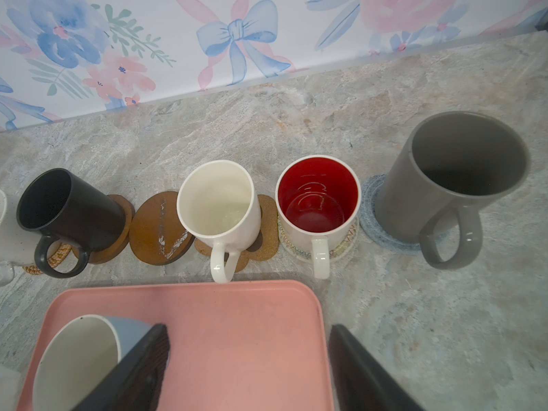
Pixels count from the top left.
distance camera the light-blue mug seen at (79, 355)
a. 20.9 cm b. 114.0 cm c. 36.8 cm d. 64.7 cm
a.
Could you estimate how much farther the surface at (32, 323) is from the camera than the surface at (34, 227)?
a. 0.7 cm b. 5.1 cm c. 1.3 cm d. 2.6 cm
b.
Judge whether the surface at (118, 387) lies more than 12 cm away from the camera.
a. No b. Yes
a.
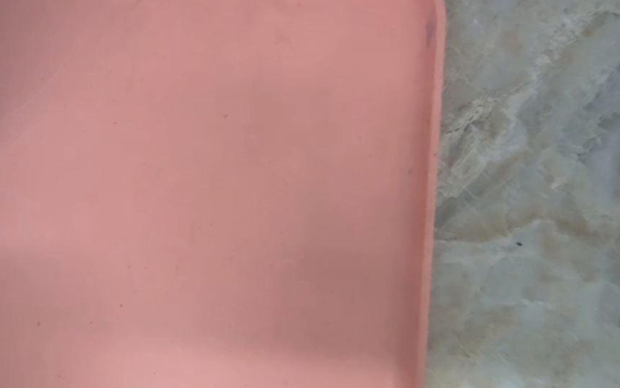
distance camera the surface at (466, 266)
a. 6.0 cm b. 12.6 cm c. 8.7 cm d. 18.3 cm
d.
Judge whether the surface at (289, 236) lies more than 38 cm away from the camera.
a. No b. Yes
a.
